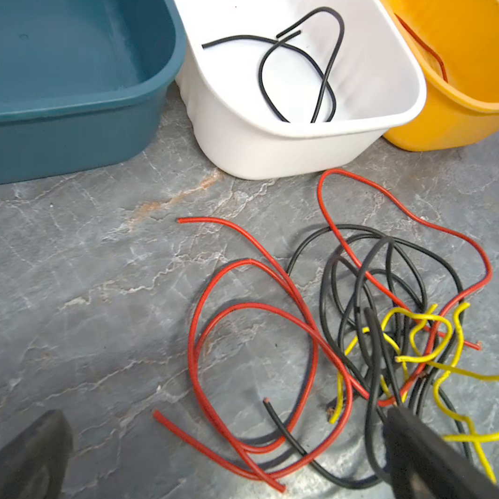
the teal bin seen at column 5, row 74 side relative to gripper (left/right) = left
end effector aim correction toward the orange bin seen at column 459, row 27 = 10 in to the right; 5 in up
the teal bin seen at column 5, row 74 forward distance from tips along the approach axis = 7 in
claw tip to the white bin seen at column 258, row 147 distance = 6 in
